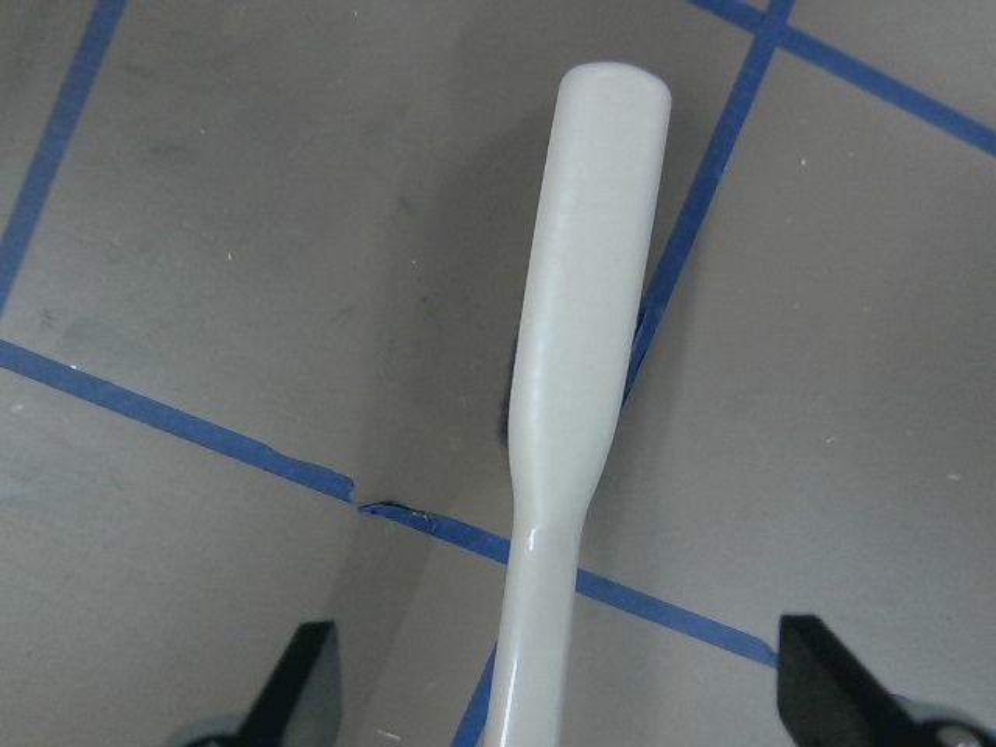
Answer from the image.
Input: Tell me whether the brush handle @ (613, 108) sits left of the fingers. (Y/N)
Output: N.
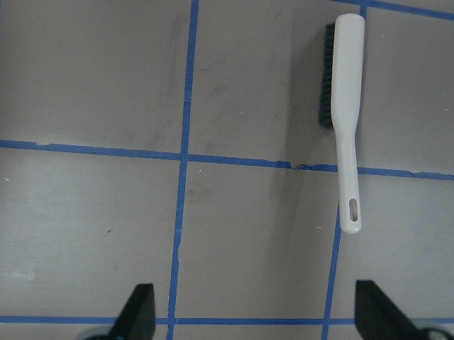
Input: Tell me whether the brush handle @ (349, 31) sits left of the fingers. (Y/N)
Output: N.
